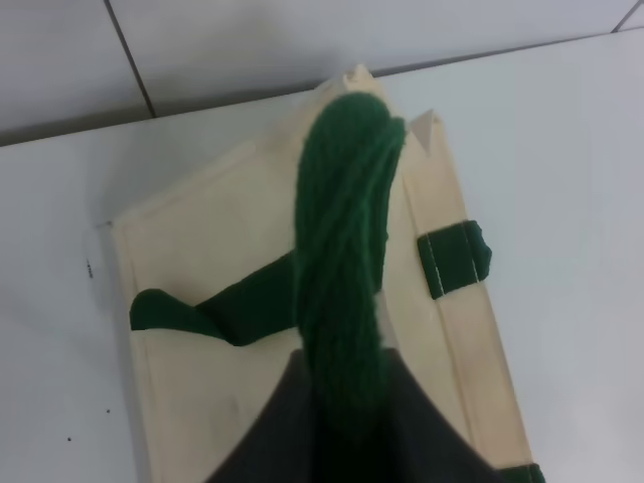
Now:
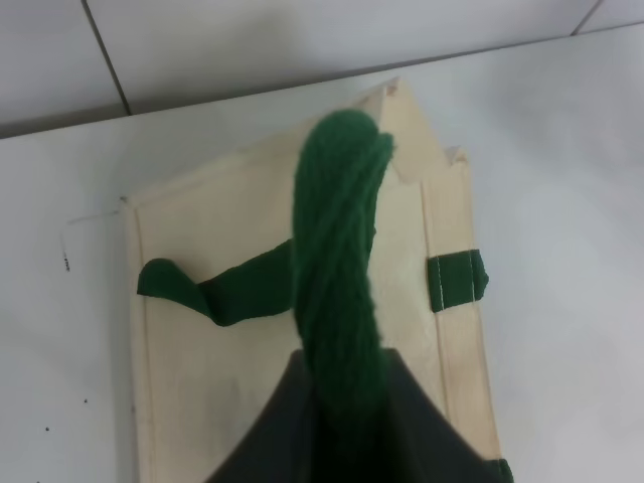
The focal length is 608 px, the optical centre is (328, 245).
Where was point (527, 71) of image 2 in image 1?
[565, 71]
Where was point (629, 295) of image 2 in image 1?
out of view
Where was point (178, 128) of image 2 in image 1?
[201, 131]
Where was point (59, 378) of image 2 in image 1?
[80, 388]
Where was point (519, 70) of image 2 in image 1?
[556, 70]
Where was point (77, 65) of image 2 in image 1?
[99, 68]
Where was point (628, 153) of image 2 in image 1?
out of view
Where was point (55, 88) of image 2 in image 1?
[77, 90]
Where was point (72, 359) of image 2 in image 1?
[94, 368]
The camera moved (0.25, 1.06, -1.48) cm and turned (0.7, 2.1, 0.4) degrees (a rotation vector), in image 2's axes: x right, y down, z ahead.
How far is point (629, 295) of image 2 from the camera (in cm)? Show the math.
In image 1: out of view, so can't triangulate
Depth by eye ≈ 45.2 cm
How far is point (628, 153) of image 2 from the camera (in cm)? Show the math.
In image 1: out of view, so can't triangulate
Depth by eye ≈ 48.2 cm
